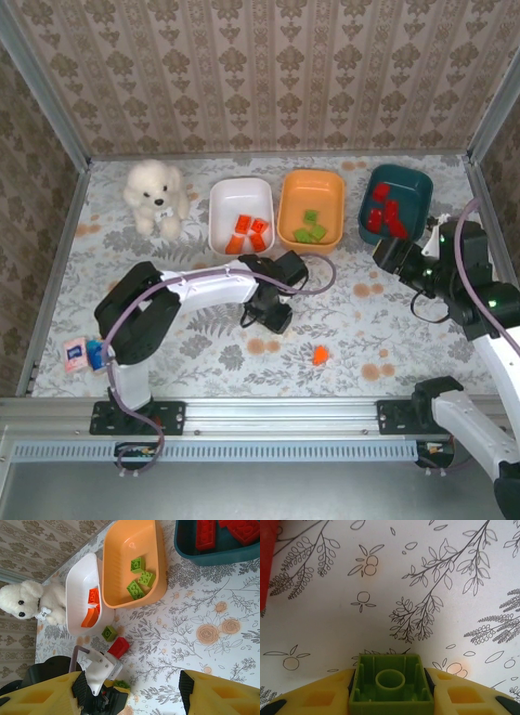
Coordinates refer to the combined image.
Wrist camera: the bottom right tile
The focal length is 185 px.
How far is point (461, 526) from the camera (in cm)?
7.7
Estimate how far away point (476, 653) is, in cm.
10.0
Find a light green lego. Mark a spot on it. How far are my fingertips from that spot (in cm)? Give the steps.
Where the fingertips would meet: at (390, 678), depth ≈ 9.4 cm
Light green lego: at (391, 698), depth ≈ 8.3 cm
Ahead = object depth - fingertip depth = 8.3 - 9.4 = -1.1 cm
Right of the fingertips ≈ 0.0 cm
Down from the fingertips ≈ 0.5 cm
Distance = sqrt(ahead^2 + right^2 + down^2) = sqrt((-1.1)^2 + 0.0^2 + 0.5^2) = 1.2 cm
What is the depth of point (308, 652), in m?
0.093
